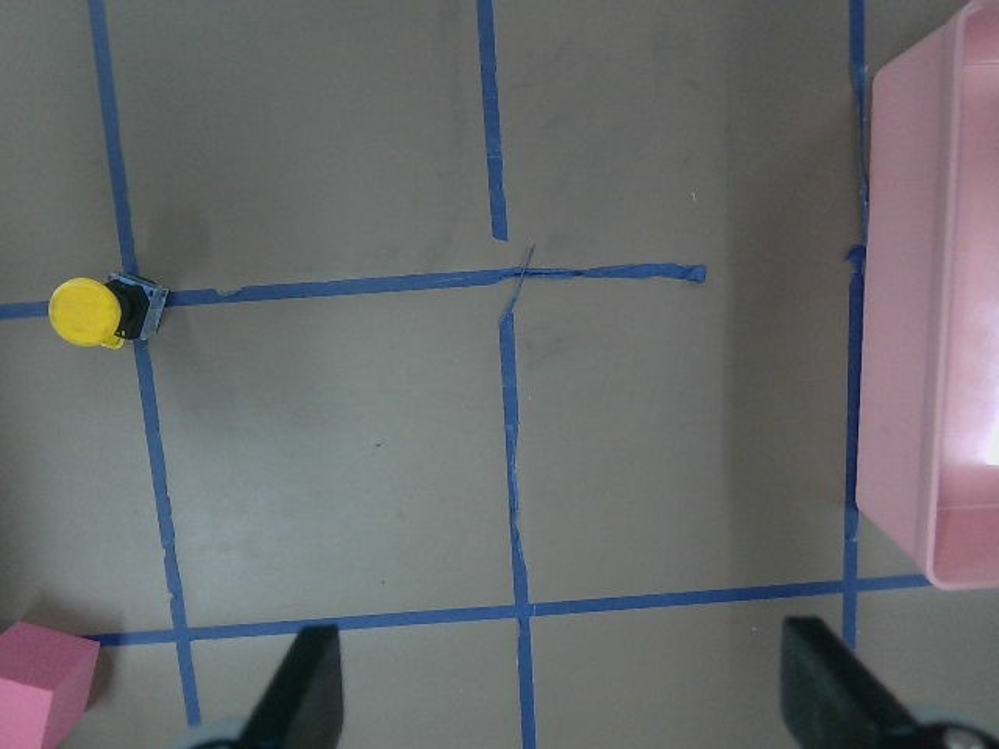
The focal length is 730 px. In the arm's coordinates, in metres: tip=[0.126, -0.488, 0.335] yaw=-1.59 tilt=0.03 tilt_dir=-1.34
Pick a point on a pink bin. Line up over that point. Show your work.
Pink bin: at (927, 475)
Spot straight below the gripper: (510, 414)
Gap right in the image ≈ 0.230 m
Gap up in the image ≈ -0.027 m
Image right, in the arm's axes = (cos(yaw), sin(yaw)) = (cos(-1.59), sin(-1.59)) = (-0.019, -1.000)
Image up, in the arm's axes = (-sin(yaw), cos(yaw)) = (1.000, -0.019)
Move = gap right · image right + gap up · image up = 0.230 · (-0.019, -1.000) + (-0.027) · (1.000, -0.019) = (-0.031, -0.229) m
New position = tip + move = (0.126, -0.488) + (-0.031, -0.229) = (0.095, -0.717) m
Length of the move = √((-0.031)² + (-0.229)²) = 0.231 m
Already lined up (within 0.02 m)? 0.231 ≥ 0.02, so no
